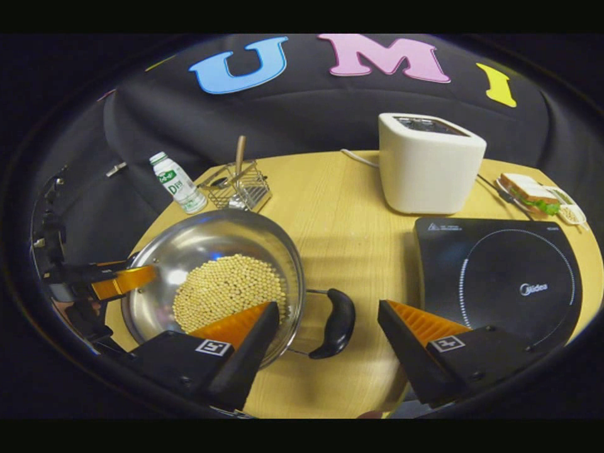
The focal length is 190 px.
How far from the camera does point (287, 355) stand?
0.16 meters

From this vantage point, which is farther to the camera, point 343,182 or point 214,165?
point 214,165

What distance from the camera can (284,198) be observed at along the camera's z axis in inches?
13.96

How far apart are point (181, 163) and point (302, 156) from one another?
1.767 ft

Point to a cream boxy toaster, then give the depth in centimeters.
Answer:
(428, 163), 16.9 centimeters

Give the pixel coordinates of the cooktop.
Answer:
(501, 277)

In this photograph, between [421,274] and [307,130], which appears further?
[307,130]

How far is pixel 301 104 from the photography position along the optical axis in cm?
47.0

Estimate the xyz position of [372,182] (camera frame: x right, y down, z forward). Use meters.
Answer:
(0.131, -0.098, 0.334)

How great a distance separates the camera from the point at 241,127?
592 millimetres

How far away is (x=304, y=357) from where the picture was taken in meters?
0.15

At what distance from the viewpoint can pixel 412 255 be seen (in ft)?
0.66

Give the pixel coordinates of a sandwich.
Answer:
(529, 192)

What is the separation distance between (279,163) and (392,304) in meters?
0.47

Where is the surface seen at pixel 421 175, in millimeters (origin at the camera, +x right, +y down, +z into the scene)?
(142, -75, 190)

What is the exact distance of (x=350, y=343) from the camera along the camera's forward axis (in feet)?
0.49

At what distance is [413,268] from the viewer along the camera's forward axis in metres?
0.19

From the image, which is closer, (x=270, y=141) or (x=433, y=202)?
(x=433, y=202)

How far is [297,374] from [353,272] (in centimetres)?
15.2

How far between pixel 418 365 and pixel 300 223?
262mm
